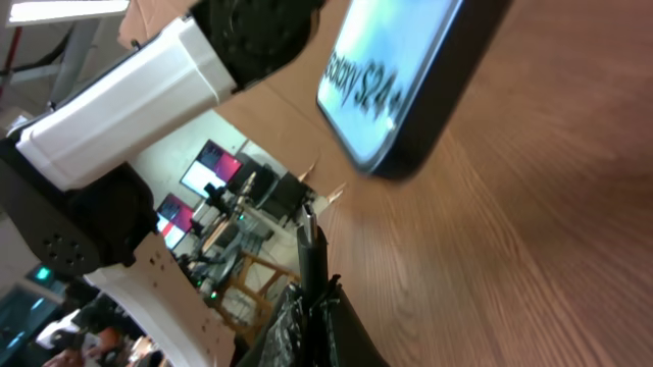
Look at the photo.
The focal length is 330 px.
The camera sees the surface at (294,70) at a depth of 82cm.
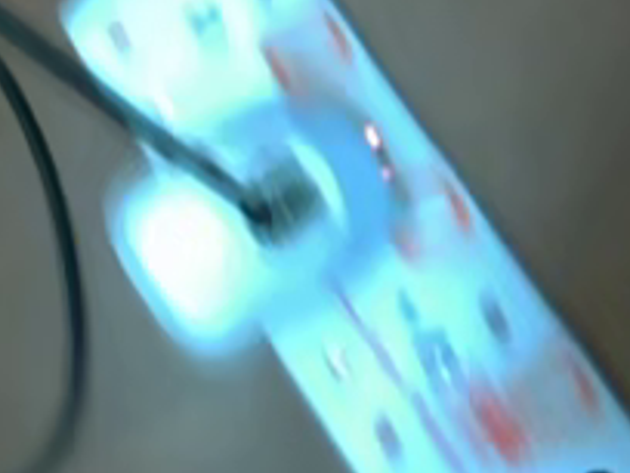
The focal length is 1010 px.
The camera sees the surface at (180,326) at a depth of 25cm.
